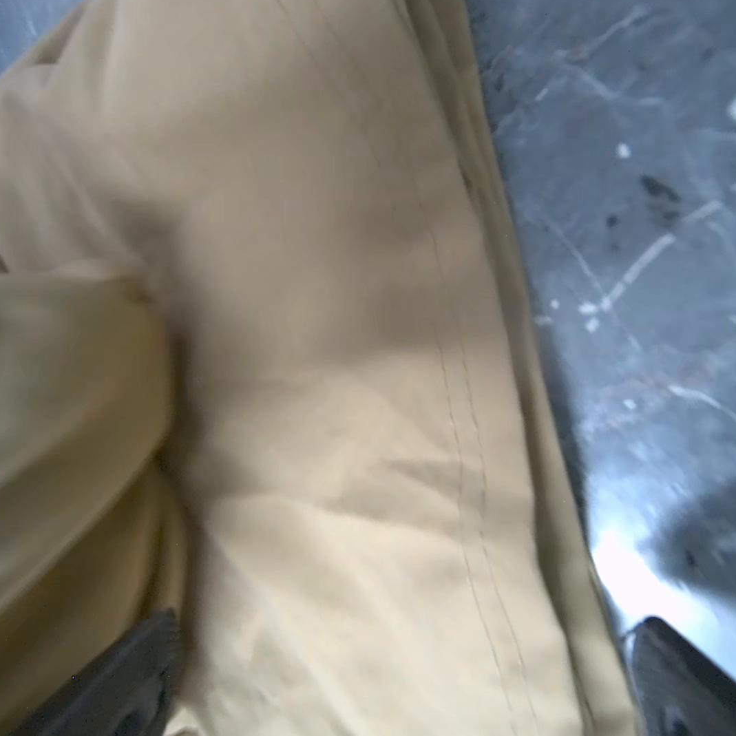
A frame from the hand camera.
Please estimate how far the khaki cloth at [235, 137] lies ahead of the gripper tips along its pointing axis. 7.0 centimeters from the fingertips.
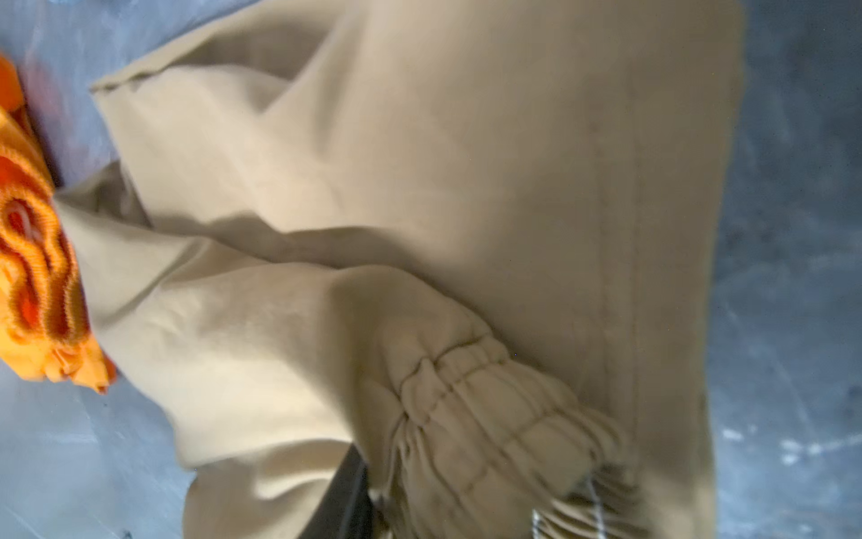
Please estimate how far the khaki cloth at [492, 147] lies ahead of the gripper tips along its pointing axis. 2.6 centimeters from the fingertips.
